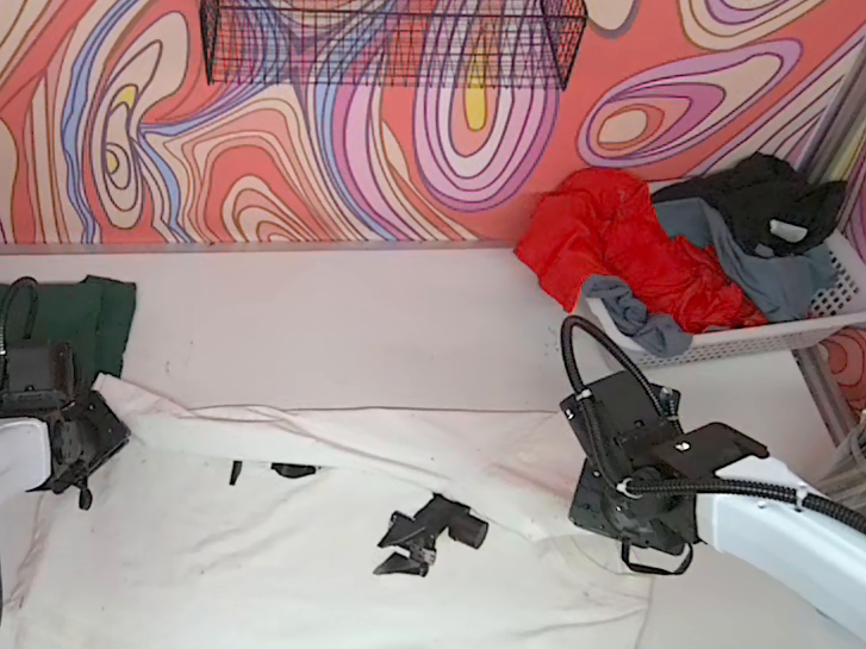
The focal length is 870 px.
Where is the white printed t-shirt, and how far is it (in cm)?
(403, 569), 92.7 cm
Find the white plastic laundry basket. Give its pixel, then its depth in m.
(849, 291), 1.092 m
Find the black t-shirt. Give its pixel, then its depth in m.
(765, 195), 1.141 m
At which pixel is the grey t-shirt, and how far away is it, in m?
(771, 281), 1.089 m
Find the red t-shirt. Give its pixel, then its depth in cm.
(577, 229), 109.4 cm
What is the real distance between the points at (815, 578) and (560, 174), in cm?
78.0
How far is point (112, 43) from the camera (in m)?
1.05
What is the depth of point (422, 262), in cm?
126.6
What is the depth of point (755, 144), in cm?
117.6
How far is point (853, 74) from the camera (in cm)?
107.5
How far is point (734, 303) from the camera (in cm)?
109.0
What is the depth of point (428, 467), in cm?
99.4
